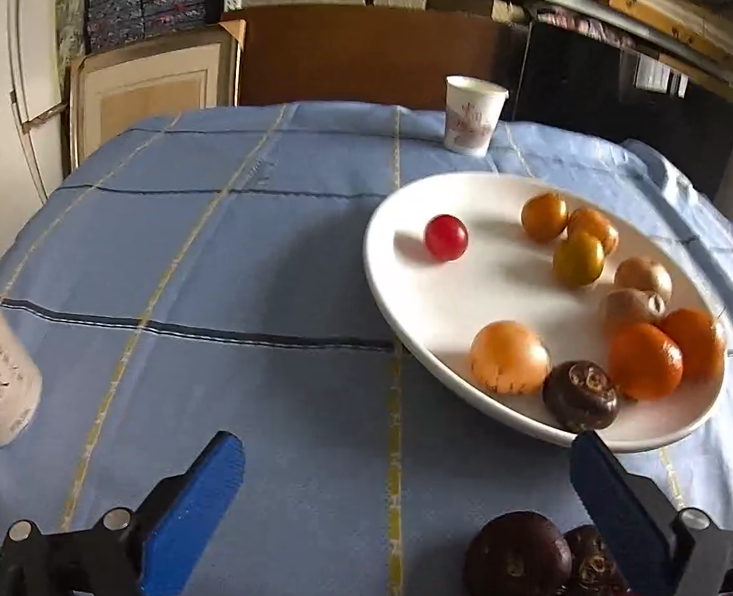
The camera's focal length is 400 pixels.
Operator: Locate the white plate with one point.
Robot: x=476, y=293
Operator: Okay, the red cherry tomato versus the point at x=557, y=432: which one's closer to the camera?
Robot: The point at x=557, y=432.
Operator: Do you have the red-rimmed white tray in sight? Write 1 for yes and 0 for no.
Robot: 0
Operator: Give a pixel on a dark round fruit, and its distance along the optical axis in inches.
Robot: x=579, y=395, 6.4 inches
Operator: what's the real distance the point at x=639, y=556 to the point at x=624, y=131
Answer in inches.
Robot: 56.1 inches.
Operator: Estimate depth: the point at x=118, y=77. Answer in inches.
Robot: 38.4 inches.
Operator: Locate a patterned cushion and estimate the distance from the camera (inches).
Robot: I don't see a patterned cushion.
